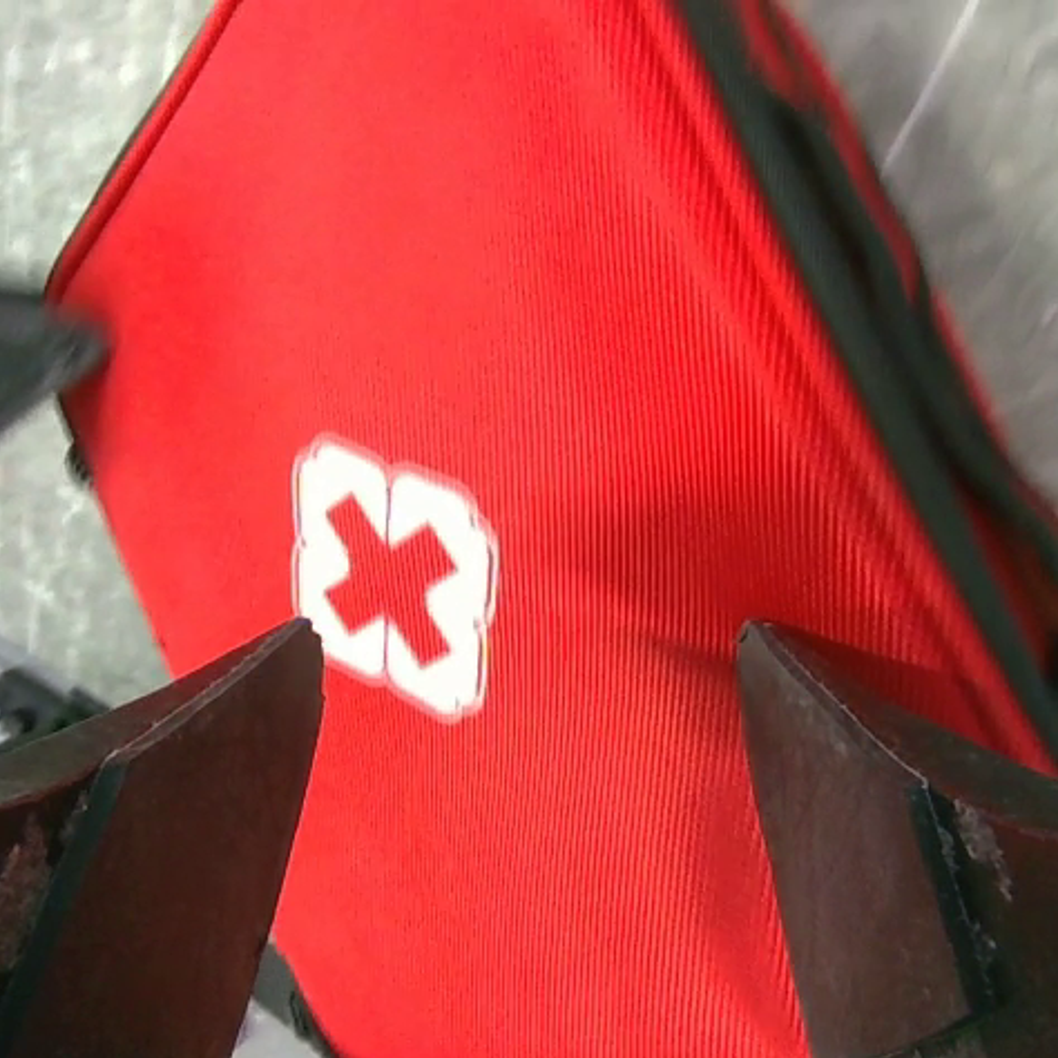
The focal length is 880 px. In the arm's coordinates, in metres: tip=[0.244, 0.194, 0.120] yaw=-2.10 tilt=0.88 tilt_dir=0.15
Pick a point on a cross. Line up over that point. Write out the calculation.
Cross: at (393, 579)
Going straight down, the gripper lands at: (591, 614)
Offset right in the picture: about -0.049 m
Offset up in the picture: about -0.001 m
Picture right, in the arm's axes = (cos(yaw), sin(yaw)) = (cos(-2.10), sin(-2.10)) = (-0.505, -0.863)
Picture up, in the arm's axes = (-sin(yaw), cos(yaw)) = (0.863, -0.505)
Move = offset right * picture right + offset up * picture up = -0.049 * (-0.505, -0.863) + (-0.001) * (0.863, -0.505) = (0.024, 0.043) m
Target = tip + move = (0.244, 0.194) + (0.024, 0.043) = (0.268, 0.237) m
Length of the move = sqrt(0.024^2 + 0.043^2) = 0.049 m
Lined up before moving (within 0.02 m)? 0.049 >= 0.02, so no
